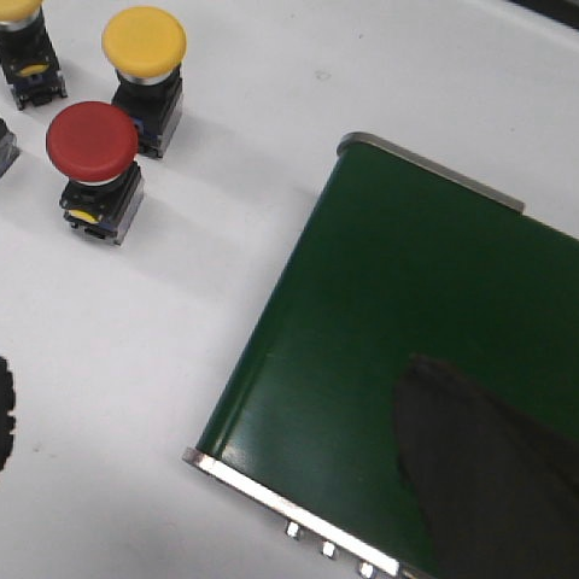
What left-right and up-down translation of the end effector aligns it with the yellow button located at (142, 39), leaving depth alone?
2.6 centimetres left, then 7.3 centimetres up
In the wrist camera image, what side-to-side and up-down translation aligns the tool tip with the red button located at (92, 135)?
4.5 centimetres left, then 3.5 centimetres up
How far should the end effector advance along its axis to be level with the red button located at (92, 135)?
15.4 centimetres
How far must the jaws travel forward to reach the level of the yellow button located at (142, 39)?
18.8 centimetres
